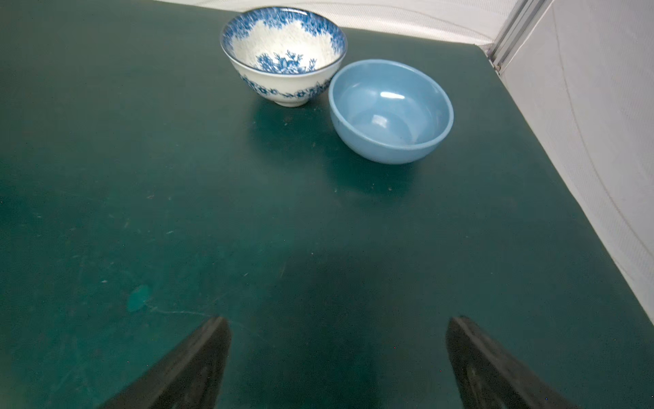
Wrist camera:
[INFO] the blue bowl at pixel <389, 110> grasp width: 12.0 cm.
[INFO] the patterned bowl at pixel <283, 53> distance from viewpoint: 26.7 cm.
